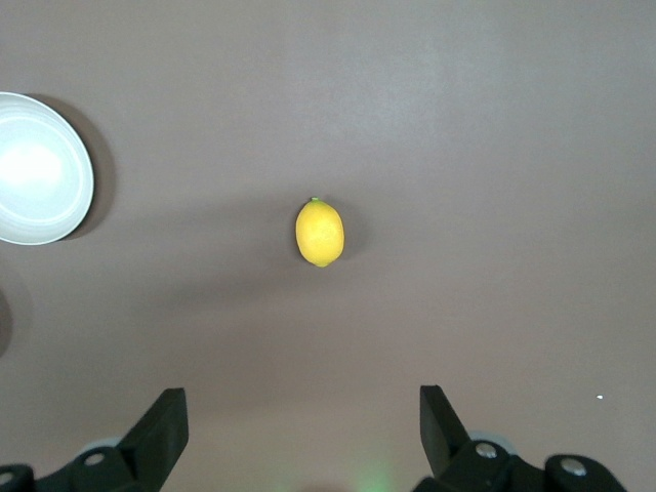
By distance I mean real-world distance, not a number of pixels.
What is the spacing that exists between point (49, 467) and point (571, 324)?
893 millimetres

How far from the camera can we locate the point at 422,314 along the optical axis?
1.970 ft

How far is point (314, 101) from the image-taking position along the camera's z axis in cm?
52.3

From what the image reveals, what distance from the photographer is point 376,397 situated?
638 millimetres

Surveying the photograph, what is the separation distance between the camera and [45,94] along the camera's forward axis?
1.708 feet

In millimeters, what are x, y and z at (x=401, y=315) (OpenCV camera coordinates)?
(107, 102, 601)

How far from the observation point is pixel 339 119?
52.9 centimetres

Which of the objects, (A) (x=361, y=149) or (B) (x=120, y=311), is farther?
(B) (x=120, y=311)

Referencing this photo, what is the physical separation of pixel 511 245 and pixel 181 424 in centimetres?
53.7

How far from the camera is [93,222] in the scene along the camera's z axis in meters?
0.565

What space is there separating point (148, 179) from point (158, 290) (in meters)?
0.164

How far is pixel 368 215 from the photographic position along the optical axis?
0.562m

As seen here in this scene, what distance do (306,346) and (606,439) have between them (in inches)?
20.78

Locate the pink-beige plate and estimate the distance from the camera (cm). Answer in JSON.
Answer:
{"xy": [36, 169], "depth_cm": 53.8}

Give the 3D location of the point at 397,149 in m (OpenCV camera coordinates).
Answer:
(0.091, -0.134, 0.538)

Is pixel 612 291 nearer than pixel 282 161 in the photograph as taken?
No

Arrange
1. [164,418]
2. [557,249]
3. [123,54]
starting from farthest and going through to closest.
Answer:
[557,249] → [123,54] → [164,418]

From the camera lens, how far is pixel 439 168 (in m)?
0.545
